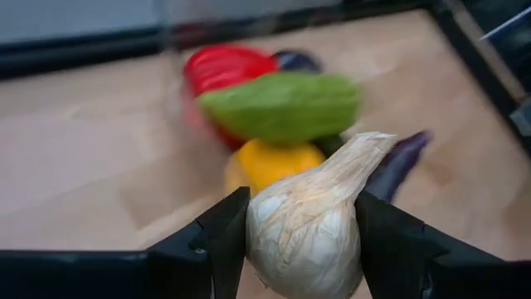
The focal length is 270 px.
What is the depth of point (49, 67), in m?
0.21
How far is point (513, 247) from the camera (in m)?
0.40
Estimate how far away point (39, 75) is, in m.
0.21
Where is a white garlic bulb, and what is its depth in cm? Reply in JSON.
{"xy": [303, 233], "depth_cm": 8.5}
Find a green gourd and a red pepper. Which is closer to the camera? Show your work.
Green gourd: at (288, 108), depth ≈ 15.6 cm
Red pepper: at (224, 66), depth ≈ 20.0 cm
Compare the depths: 15.6 < 20.0
Closer: green gourd
